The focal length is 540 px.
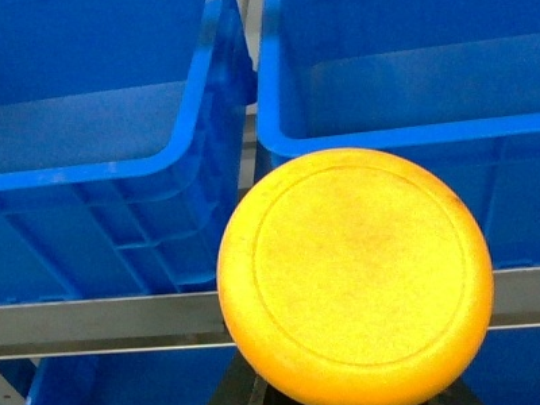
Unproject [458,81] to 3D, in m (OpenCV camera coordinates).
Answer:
(0.200, -0.128, 0.577)

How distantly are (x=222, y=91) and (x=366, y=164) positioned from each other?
363 mm

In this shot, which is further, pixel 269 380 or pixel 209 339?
pixel 209 339

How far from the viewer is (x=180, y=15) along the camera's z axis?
593mm

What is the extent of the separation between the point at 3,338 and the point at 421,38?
52.8 cm

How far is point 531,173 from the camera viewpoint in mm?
332

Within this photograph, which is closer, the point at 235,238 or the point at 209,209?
the point at 235,238

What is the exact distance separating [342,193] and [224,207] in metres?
0.355

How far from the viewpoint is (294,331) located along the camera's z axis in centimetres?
6.6

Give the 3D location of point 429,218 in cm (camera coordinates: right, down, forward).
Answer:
(2.2, 0.2, 7.4)

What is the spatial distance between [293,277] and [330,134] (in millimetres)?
498

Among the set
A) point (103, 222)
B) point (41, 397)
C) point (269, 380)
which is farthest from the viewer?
point (41, 397)

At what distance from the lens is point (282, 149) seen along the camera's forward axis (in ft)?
1.073

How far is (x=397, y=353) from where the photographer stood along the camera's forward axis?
0.212 ft

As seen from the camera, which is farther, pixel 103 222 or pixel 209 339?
pixel 209 339

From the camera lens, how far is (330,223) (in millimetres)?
74

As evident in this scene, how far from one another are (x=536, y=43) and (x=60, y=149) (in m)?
0.543

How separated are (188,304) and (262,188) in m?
0.384

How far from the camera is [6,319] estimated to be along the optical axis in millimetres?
475

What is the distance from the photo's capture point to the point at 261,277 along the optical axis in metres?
0.070

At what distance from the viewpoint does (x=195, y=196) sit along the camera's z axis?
0.380 metres

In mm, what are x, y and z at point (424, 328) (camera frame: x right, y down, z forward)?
(19, 16, 66)

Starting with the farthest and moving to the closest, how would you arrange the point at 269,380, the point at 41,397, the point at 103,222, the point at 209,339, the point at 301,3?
the point at 41,397
the point at 301,3
the point at 209,339
the point at 103,222
the point at 269,380
